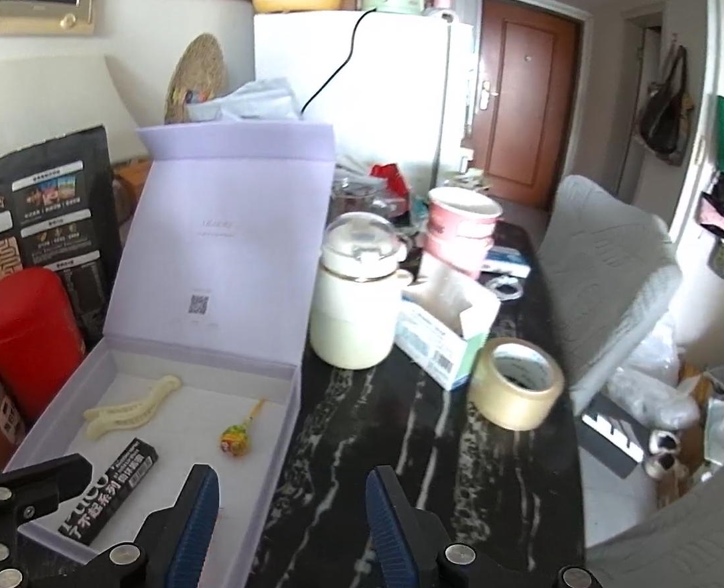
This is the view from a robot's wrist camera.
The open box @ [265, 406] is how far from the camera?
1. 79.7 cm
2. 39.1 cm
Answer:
2. 39.1 cm
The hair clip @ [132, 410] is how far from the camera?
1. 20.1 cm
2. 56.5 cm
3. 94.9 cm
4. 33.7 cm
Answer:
4. 33.7 cm
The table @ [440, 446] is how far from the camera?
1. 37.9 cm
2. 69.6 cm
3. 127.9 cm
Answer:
1. 37.9 cm
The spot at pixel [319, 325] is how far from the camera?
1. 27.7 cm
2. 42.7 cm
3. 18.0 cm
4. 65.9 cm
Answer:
2. 42.7 cm
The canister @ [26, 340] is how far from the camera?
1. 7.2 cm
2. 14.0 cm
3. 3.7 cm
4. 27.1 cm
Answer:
4. 27.1 cm
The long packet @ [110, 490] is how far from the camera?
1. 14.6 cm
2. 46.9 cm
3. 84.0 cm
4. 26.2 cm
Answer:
4. 26.2 cm
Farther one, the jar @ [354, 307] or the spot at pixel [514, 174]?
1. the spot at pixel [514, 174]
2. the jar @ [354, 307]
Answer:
1. the spot at pixel [514, 174]
